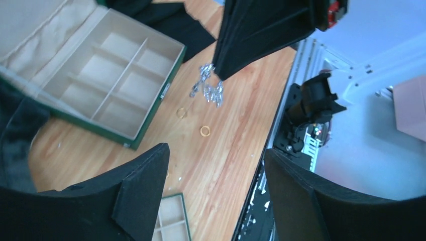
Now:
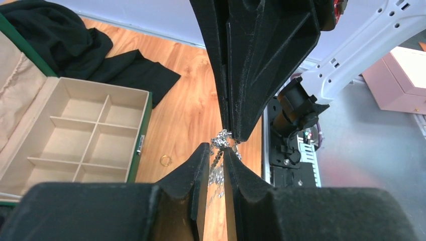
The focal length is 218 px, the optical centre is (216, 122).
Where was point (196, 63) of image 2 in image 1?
hidden
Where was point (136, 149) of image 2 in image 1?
[160, 95]
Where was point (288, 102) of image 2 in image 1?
[309, 93]
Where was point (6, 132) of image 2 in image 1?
[56, 45]
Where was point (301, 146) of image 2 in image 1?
[307, 138]
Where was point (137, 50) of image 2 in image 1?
[182, 3]
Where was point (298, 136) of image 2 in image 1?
[308, 129]
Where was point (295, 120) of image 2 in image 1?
[309, 112]
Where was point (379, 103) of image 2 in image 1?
[397, 123]
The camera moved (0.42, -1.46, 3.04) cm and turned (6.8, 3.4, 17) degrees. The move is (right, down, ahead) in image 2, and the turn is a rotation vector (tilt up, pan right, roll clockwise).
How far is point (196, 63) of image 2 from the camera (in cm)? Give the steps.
Match in image 1: hidden, so can't triangulate
Estimated depth: about 59.2 cm
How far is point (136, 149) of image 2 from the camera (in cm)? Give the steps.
Match in image 1: (160, 95)
Lens distortion: small
Without the rotation = (160, 95) rotated by (-6.8, -3.4, -17) degrees = (145, 140)
Parallax in x = 145 - 136 = 9 px, too small to triangulate
Estimated depth: about 36.7 cm
